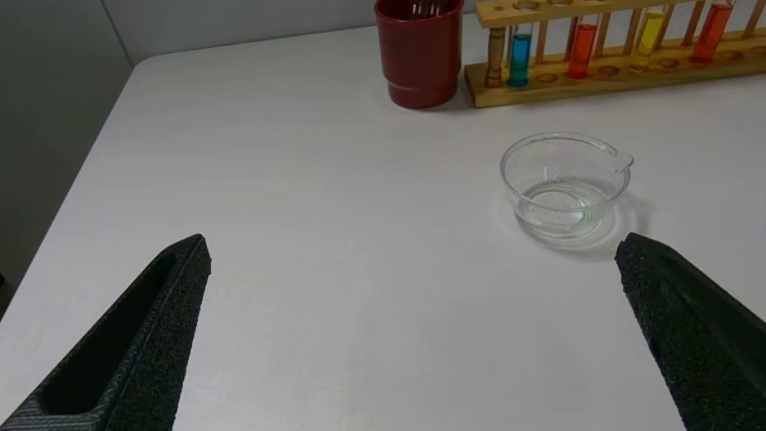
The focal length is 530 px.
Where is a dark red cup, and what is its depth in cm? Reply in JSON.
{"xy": [418, 40], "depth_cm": 46.4}
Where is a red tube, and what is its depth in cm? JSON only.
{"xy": [585, 30], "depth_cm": 46.7}
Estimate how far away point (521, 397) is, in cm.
30.2
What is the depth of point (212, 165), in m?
0.498
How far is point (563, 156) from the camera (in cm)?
41.1
